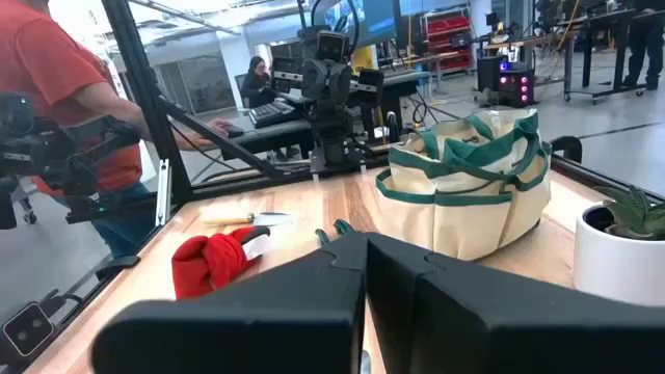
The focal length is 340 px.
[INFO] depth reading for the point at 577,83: 4.6m
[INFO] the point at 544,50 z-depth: 4.7m
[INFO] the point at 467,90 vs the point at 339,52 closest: the point at 339,52
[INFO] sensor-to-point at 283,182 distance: 0.8m
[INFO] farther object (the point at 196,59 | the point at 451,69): the point at 451,69
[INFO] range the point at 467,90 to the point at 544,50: 1.1m
